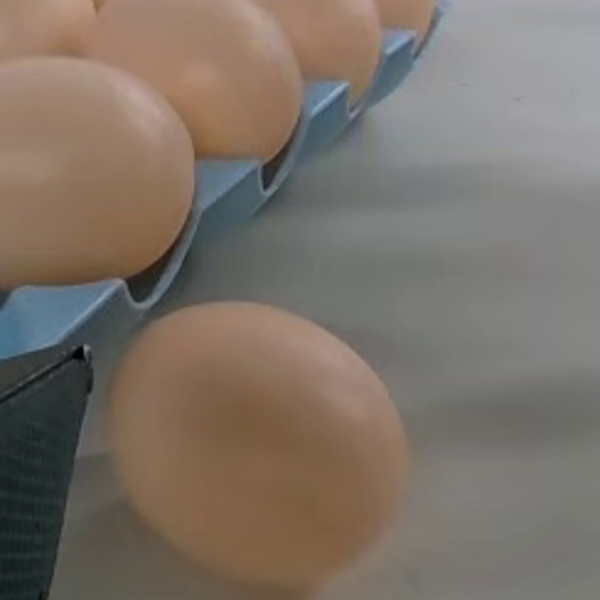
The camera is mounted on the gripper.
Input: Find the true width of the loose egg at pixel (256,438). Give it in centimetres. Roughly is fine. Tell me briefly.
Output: 5 cm
